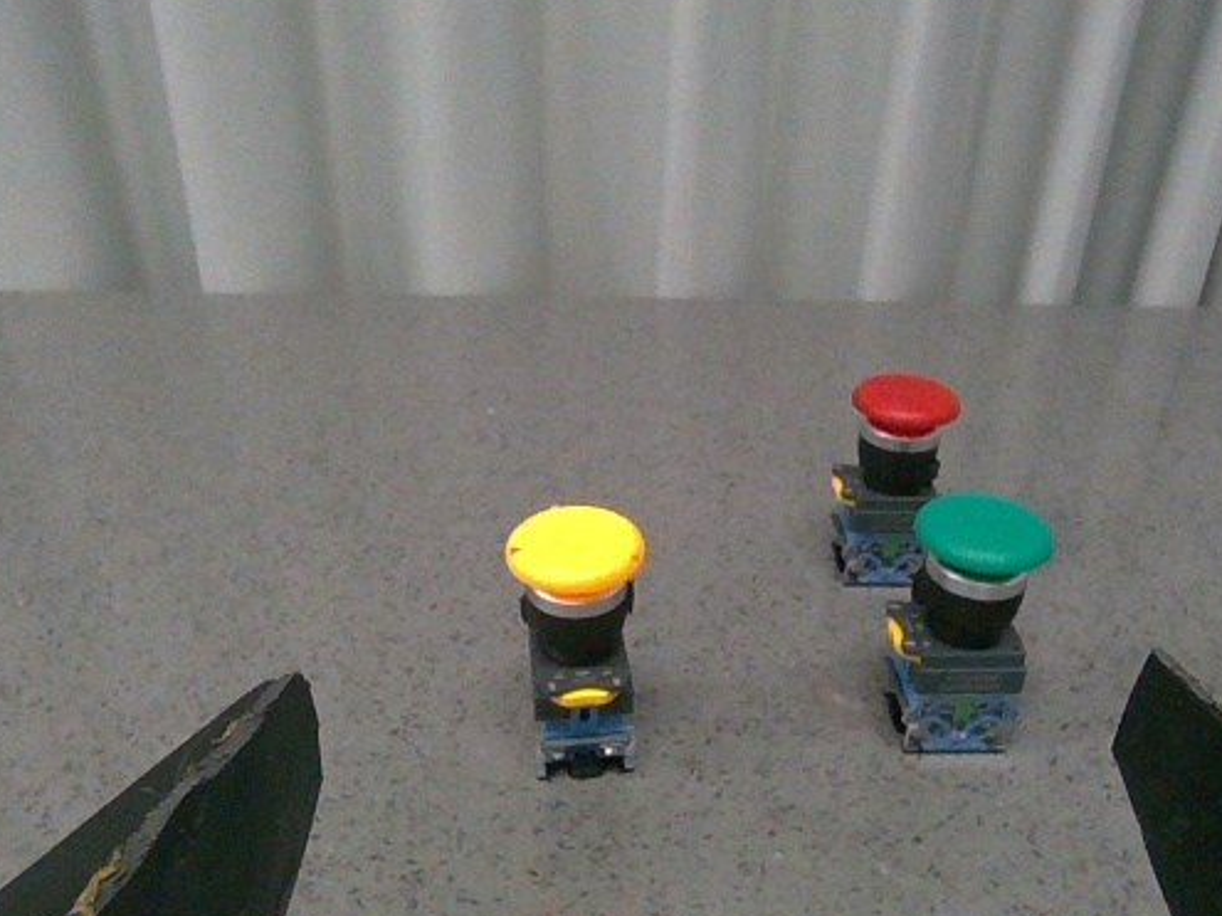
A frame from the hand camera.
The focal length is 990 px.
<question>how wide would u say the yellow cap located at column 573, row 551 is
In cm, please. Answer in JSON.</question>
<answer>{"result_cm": 3.9}</answer>
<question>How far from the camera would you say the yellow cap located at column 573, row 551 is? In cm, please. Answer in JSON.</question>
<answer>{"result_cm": 27.0}</answer>
